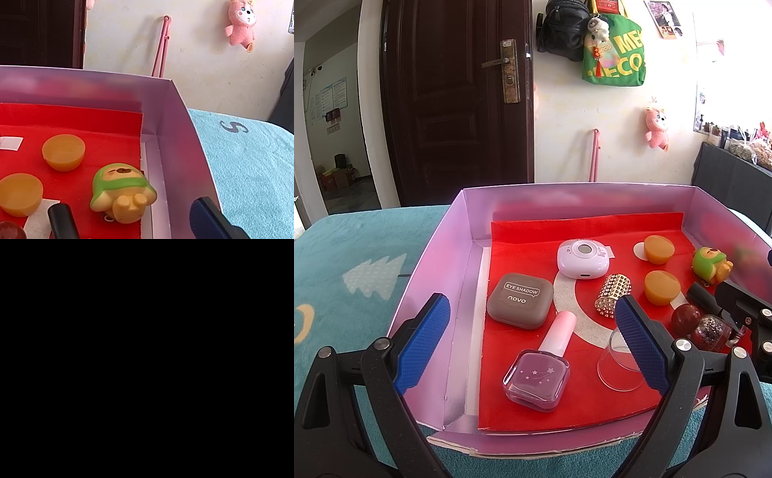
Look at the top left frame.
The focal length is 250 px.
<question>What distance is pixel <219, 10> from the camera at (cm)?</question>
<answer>108.7 cm.</answer>
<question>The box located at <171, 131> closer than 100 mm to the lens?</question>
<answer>No.</answer>
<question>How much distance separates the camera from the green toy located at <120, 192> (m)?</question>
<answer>0.156 m.</answer>
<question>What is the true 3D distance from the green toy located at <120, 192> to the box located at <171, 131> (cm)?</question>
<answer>8.4 cm.</answer>
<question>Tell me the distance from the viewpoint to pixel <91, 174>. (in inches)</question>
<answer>8.1 in.</answer>
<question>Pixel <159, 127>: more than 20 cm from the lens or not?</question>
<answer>Yes.</answer>
